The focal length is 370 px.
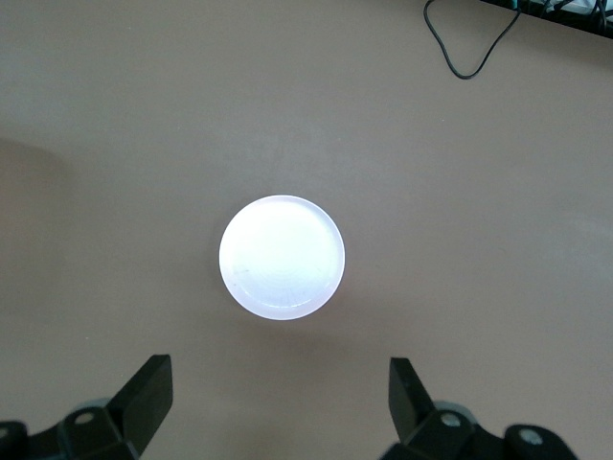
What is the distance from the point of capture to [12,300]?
22.15 inches

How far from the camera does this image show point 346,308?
57.3 cm

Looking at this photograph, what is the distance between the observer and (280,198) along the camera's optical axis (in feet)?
1.80

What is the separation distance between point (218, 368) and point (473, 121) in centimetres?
54.7

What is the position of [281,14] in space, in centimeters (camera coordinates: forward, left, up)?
(55.1, 4.1, 32.4)

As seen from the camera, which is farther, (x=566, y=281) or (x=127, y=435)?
(x=566, y=281)

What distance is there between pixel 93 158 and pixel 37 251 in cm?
16.6

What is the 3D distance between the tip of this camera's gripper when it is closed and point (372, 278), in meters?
0.42

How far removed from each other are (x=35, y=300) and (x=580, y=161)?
86.9cm

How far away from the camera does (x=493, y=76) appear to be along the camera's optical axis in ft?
1.84

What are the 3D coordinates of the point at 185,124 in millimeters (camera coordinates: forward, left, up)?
(556, 186, 162)

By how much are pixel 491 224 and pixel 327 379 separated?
352 mm

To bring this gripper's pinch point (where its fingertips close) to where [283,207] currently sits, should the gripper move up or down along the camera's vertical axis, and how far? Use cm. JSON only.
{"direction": "up", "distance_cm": 9.6}

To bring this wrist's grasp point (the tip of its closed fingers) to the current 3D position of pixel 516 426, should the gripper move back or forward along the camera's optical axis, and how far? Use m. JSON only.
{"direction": "back", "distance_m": 0.063}

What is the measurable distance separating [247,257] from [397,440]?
0.38 m

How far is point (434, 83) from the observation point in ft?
1.84

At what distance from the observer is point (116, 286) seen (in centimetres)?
56.5

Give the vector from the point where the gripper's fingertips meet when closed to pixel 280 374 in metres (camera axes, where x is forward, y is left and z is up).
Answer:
(0.412, 0.034, -0.162)

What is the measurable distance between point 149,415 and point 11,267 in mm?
587

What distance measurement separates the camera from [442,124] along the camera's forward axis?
56.3 cm

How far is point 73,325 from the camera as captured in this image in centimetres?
56.6

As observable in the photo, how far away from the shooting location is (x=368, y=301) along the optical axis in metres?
0.57

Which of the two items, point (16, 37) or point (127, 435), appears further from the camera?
point (16, 37)

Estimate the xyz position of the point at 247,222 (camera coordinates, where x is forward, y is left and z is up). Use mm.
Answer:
(555, 91, 13)

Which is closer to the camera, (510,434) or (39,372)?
(510,434)
